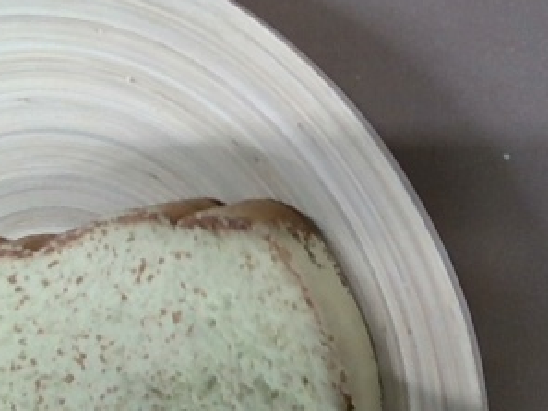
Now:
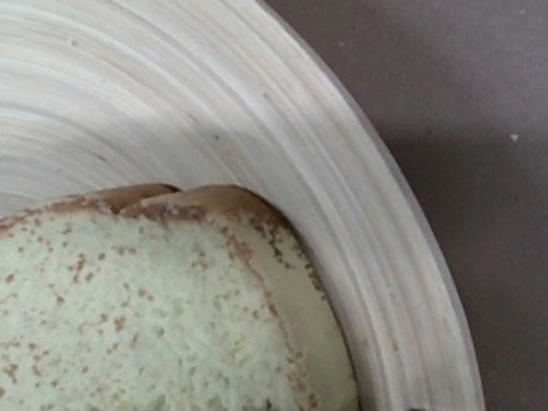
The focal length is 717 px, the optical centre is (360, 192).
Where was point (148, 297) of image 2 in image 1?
[202, 294]
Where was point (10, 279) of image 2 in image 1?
[79, 280]
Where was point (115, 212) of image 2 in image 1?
[173, 223]
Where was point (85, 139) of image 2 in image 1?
[139, 160]
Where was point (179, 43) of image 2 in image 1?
[222, 80]
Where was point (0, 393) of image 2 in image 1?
[70, 379]
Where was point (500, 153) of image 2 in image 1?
[495, 170]
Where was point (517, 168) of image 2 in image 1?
[509, 183]
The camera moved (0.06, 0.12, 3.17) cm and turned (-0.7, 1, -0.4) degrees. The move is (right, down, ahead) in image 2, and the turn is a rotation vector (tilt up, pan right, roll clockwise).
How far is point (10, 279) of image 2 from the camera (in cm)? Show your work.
Match in image 1: (79, 280)
Lens distortion: small
Without the rotation = (79, 280) rotated by (0.7, -1, 0.4) degrees = (64, 270)
Parallax in x = 64 − 10 = 54 px
Pixels from centre = 64 − 360 = -296 px
Depth = (focal length × move right − pixels from centre × move ahead) ÷ parallax = (717 × 0.06 − (-296) × 3.17) ÷ 54 = (43.02 − (-938.32)) ÷ 54 = 981.34 ÷ 54 = 18.2 cm
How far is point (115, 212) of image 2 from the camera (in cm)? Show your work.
Match in image 1: (173, 223)
Lens distortion: small
Without the rotation = (173, 223) rotated by (0.7, -1, 0.4) degrees = (159, 213)
Parallax in x = 159 − 115 = 44 px
Pixels from centre = 159 − 360 = -201 px
Depth = (focal length × move right − pixels from centre × move ahead) ÷ parallax = (717 × 0.06 − (-201) × 3.17) ÷ 44 = (43.02 − (-637.17)) ÷ 44 = 680.19 ÷ 44 = 15.5 cm
